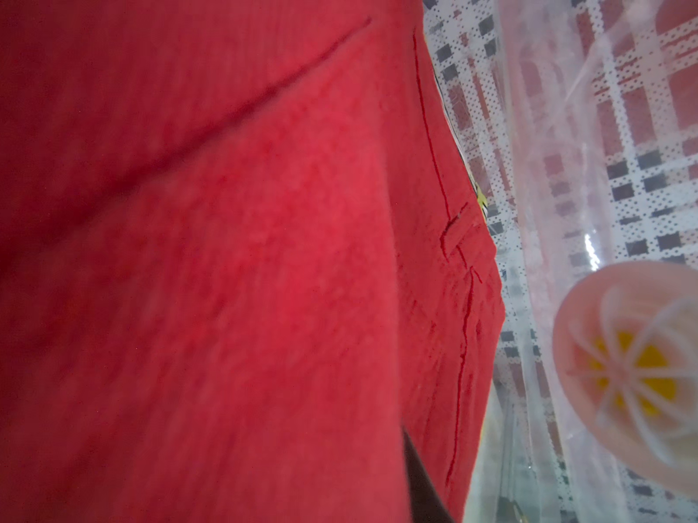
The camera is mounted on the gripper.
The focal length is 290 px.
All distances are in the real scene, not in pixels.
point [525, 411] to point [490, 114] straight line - 0.509 meters
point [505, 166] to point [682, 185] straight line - 0.209 meters
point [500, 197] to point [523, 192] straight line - 0.033 meters
